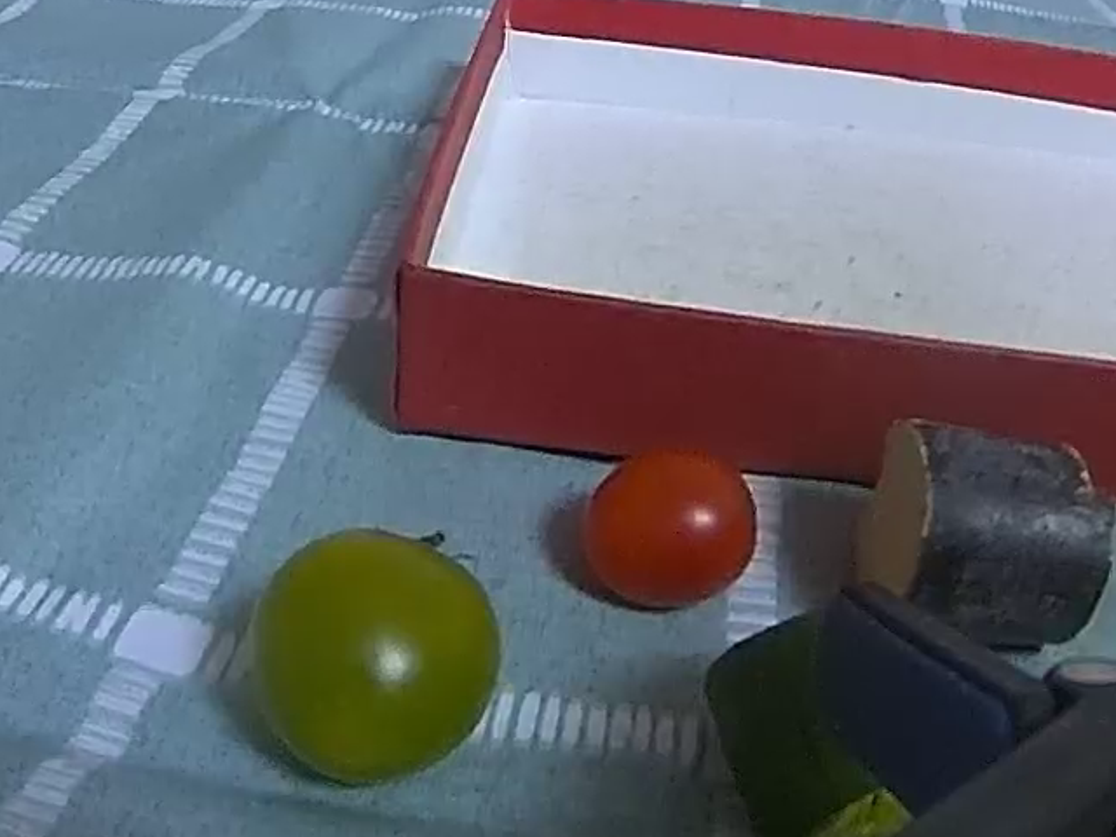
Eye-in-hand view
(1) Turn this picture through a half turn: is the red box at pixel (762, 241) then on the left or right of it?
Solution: left
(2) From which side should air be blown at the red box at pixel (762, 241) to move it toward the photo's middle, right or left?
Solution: right
